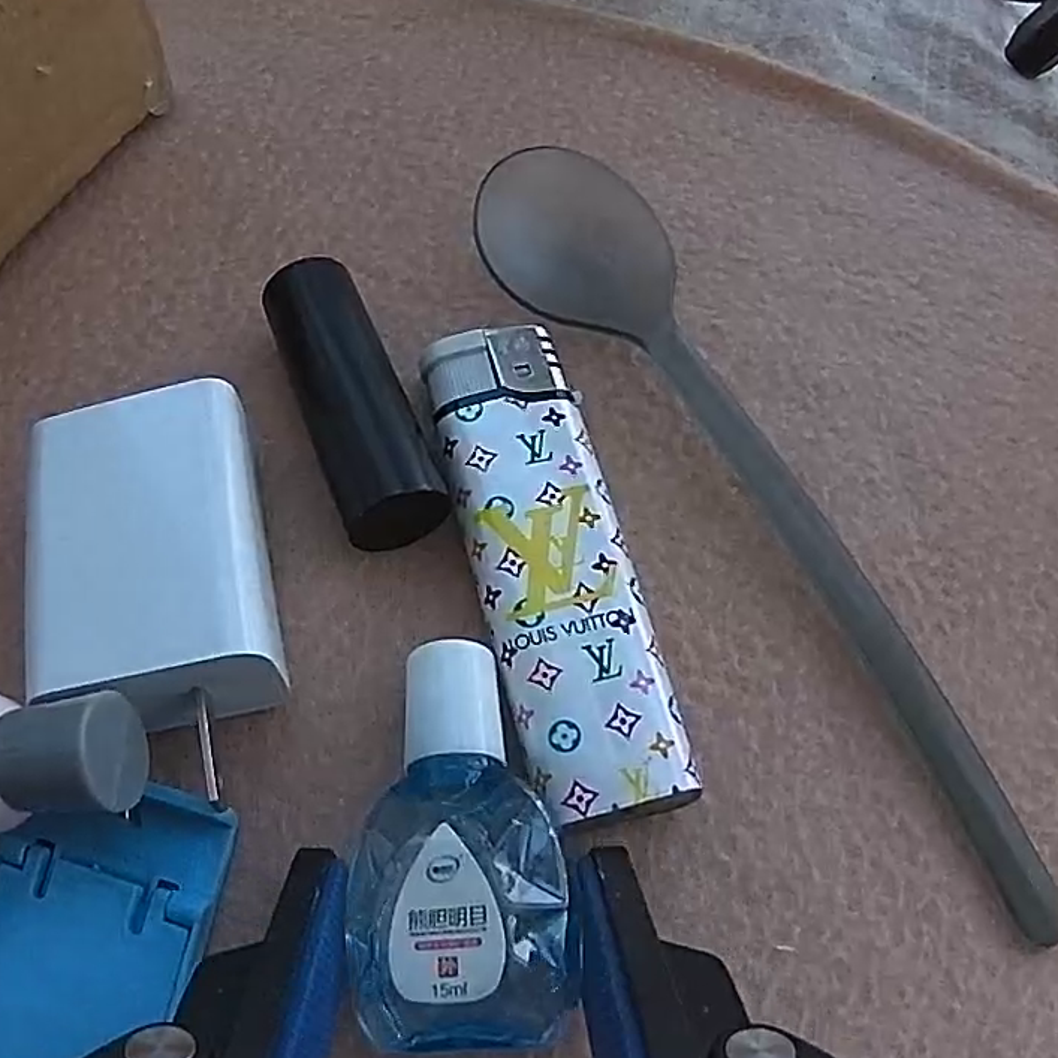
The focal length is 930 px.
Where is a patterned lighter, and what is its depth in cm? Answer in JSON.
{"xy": [590, 695], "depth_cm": 12.6}
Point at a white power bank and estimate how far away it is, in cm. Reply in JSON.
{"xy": [150, 600], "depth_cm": 11.9}
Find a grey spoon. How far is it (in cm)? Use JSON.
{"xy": [566, 229], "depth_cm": 16.0}
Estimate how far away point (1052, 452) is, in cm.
15.0
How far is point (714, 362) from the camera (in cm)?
15.7
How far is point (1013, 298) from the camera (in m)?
0.163
